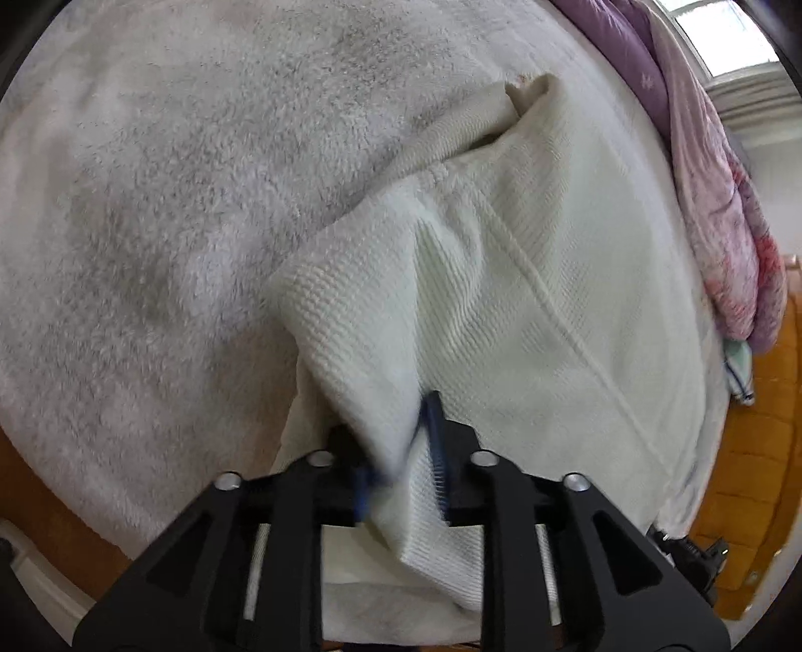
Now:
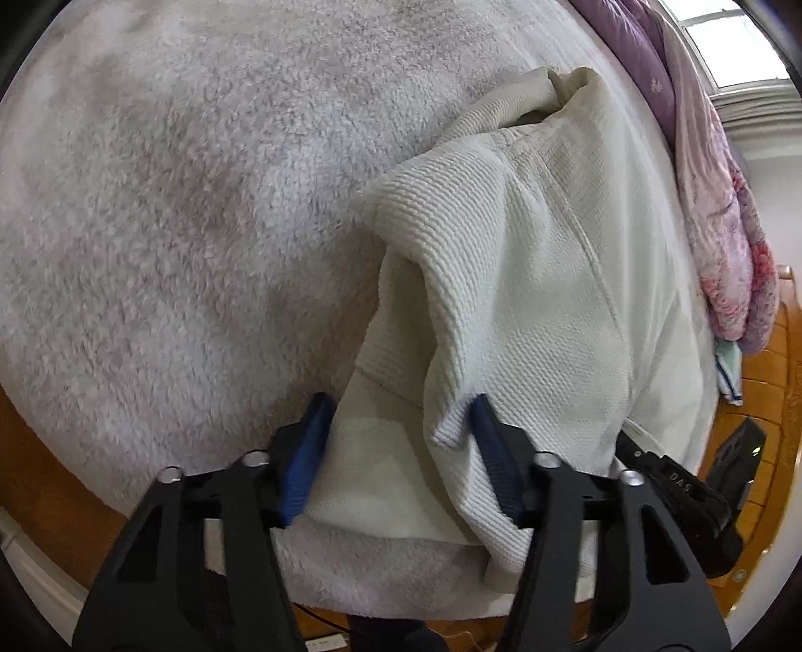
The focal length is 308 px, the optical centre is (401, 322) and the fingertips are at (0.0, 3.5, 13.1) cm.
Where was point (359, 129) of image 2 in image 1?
[282, 194]
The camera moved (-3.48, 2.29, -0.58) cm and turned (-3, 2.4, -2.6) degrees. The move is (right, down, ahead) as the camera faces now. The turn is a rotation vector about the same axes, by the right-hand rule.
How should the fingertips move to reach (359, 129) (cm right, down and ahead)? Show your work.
Same point in image 1: (282, 194)
Lens distortion: too large to triangulate
Depth ≈ 11.8 cm
Right of the camera ≈ -1.9 cm
Down from the camera ≈ -8.7 cm
Offset = (right, down, depth) − fingertips = (-1.9, -8.7, 11.8) − (0.0, 3.5, 13.1) = (-1.9, -12.2, -1.3) cm
Between the fingers? no
